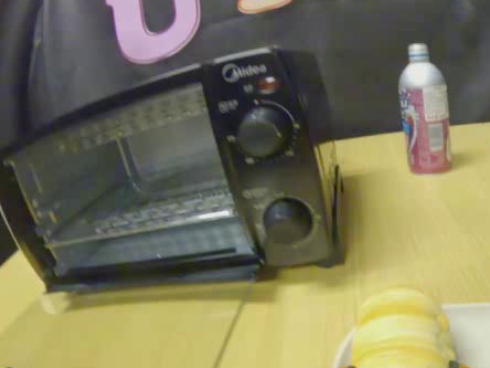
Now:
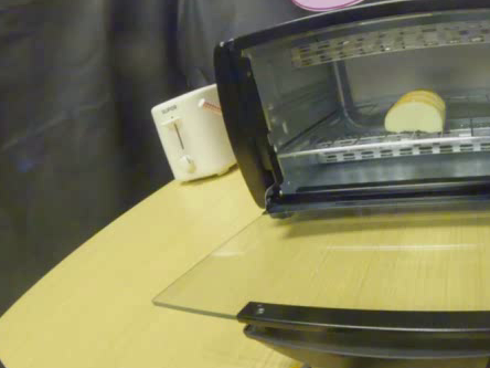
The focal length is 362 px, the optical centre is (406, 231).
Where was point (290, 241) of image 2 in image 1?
[66, 314]
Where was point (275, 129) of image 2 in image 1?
[42, 222]
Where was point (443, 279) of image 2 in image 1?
[140, 353]
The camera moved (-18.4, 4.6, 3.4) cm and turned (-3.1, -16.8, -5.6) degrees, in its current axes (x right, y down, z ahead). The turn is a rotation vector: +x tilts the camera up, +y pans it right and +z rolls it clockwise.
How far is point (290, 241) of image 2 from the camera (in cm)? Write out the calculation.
Same point in image 1: (66, 314)
Lens distortion: too large to triangulate
Depth by eye ~ 32.9 cm
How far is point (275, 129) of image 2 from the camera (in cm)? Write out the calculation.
Same point in image 1: (42, 222)
Lens distortion: too large to triangulate
Depth by eye ~ 30.2 cm
